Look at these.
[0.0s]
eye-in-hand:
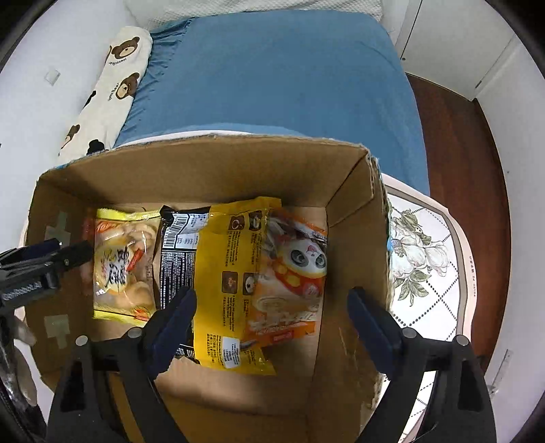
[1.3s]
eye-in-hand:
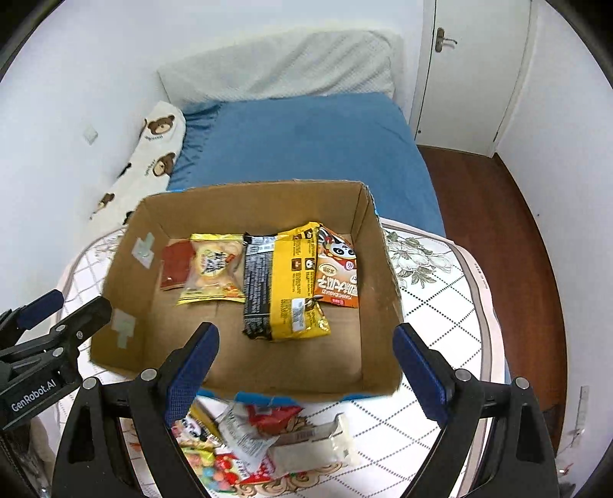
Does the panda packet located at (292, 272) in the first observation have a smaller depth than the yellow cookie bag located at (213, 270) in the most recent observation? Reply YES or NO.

YES.

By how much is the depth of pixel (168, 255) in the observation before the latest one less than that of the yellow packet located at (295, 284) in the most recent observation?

11.8 cm.

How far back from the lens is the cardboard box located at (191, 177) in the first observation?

Roughly 14.4 cm.

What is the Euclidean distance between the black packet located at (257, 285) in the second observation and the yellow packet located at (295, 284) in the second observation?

Roughly 4.9 cm.

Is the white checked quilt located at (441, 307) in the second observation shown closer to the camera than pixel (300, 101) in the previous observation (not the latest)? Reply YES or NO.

YES.

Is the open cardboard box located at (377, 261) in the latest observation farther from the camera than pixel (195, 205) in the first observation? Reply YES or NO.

YES.

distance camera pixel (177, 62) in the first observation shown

Roughly 62.9 cm.

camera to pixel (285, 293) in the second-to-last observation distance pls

Roughly 14.6 cm.

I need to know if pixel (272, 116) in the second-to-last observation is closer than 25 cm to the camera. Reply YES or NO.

NO.

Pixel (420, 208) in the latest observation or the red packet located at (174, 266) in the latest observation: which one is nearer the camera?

The red packet located at (174, 266) in the latest observation.

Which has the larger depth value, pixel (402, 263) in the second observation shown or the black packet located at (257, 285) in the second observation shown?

Pixel (402, 263) in the second observation shown.

